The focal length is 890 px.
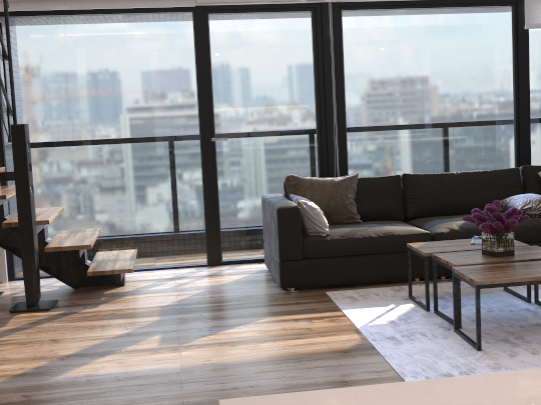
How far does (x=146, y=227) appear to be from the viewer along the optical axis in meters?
7.07

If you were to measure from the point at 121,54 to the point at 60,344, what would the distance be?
2.77 m

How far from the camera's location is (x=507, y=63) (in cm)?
730

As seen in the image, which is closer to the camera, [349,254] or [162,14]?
[349,254]

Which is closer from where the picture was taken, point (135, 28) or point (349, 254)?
point (349, 254)

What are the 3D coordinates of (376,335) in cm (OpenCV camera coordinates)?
(56, 71, 470)

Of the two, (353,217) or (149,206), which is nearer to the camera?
(353,217)

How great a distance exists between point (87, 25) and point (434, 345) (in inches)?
153

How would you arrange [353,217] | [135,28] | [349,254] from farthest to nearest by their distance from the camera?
1. [135,28]
2. [353,217]
3. [349,254]

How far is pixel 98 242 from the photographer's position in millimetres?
7038

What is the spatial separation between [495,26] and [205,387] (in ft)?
14.8

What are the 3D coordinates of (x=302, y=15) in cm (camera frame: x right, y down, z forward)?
(25, -149, 706)

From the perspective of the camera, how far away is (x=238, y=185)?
7139 mm

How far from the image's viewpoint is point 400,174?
287 inches

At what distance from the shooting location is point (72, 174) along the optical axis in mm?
6964

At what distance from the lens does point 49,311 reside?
5.78m

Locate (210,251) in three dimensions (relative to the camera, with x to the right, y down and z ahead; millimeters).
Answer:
(-474, 392, 7130)

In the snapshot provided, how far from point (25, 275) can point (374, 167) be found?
2913 millimetres

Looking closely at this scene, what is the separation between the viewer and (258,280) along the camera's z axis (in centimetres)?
644

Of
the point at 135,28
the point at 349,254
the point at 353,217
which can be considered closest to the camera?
the point at 349,254

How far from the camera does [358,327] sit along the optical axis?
16.1ft

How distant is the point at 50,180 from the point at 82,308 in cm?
149

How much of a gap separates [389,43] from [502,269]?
312 centimetres
